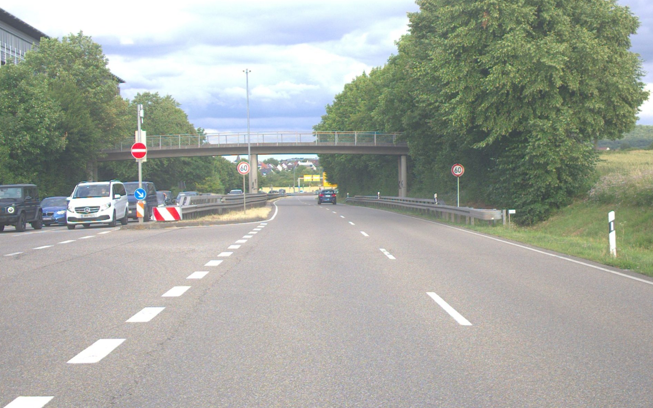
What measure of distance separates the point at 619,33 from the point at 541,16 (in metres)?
3.76

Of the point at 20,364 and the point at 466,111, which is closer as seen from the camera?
the point at 20,364

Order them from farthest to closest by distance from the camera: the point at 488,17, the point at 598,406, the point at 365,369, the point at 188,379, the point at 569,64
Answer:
the point at 488,17 > the point at 569,64 > the point at 365,369 > the point at 188,379 > the point at 598,406

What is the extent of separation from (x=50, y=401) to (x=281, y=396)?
1635mm

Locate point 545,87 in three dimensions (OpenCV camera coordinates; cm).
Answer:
(843, -444, 4535)

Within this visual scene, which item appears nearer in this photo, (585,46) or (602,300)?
(602,300)

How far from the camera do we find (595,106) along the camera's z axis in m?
46.9

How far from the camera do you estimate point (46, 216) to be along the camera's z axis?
50255 mm

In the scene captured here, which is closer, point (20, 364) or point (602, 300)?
point (20, 364)

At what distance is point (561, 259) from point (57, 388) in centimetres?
1729

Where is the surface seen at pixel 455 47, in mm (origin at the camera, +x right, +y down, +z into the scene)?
(5250, -6295, 47852)

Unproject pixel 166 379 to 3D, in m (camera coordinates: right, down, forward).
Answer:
(-1.26, 1.37, 9.22)

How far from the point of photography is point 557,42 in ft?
151

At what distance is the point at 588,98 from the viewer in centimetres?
4733

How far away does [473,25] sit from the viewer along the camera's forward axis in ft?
158

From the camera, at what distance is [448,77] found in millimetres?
48359

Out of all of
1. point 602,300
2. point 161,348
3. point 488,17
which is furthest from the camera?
point 488,17

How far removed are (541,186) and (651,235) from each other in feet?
49.3

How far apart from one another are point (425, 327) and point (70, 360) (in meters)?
4.22

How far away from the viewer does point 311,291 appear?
55.6 feet

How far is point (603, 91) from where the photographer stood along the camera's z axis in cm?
4670

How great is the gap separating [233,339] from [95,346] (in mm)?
1340

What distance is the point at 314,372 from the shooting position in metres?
9.56
